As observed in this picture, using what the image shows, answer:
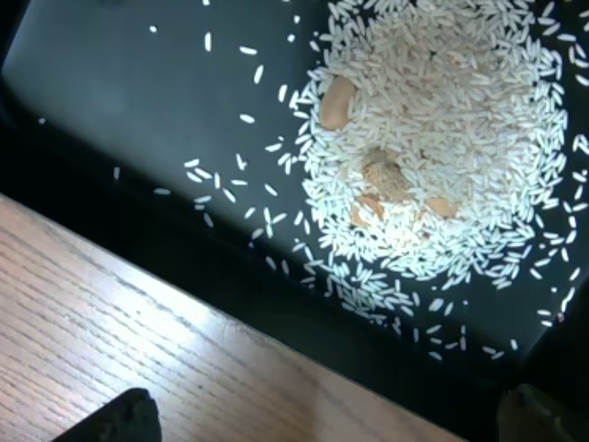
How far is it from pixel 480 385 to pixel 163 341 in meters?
0.144

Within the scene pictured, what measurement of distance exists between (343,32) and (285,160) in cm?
5.3

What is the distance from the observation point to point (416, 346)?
22.3 cm

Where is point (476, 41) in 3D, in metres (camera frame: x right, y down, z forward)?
(0.069, -0.068, 0.191)

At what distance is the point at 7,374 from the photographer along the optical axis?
23.7 centimetres

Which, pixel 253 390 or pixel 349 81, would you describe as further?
pixel 253 390

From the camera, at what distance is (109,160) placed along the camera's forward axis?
0.683ft

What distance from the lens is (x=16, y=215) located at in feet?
0.715

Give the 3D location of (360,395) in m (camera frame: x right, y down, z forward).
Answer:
(0.031, 0.081, 0.234)

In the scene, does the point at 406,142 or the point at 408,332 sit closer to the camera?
the point at 406,142

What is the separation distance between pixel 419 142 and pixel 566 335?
0.351ft

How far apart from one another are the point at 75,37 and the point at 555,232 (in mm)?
206

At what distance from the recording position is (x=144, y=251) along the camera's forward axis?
0.184 m

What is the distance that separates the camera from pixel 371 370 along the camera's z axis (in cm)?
19.6

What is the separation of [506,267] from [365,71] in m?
0.101

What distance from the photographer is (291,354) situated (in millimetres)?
230

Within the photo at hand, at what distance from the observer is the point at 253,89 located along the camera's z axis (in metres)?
0.199

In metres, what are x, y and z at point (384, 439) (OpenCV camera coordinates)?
(0.043, 0.105, 0.240)

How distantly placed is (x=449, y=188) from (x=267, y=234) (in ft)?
0.249

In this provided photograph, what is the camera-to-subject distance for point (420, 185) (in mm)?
203
